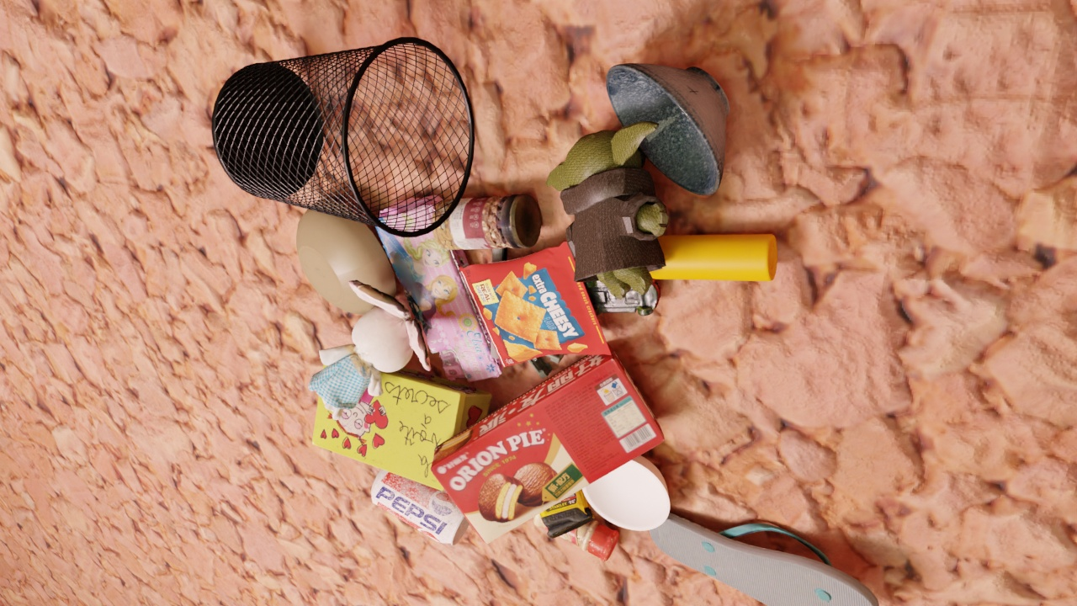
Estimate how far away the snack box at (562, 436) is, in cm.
85.4
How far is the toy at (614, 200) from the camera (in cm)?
71.2
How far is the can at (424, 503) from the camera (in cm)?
108.6
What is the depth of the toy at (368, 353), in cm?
91.1
